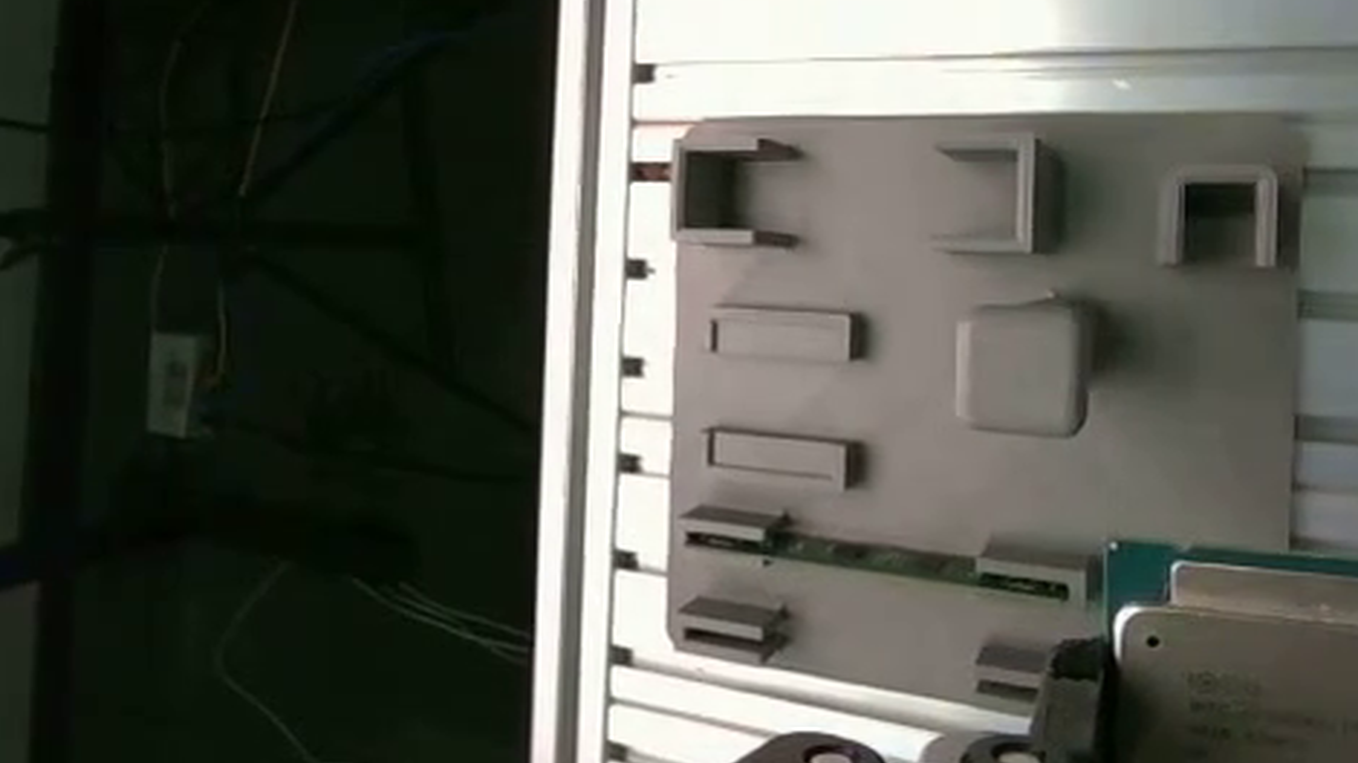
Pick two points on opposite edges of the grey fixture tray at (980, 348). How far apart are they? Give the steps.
Physical size: about 17.3 cm
Opposite edges: (677, 411), (1292, 411)
Size in pixels = 1292 - 677 = 615 px
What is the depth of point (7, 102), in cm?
151.5
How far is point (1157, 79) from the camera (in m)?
0.317
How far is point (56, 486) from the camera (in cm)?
155.9
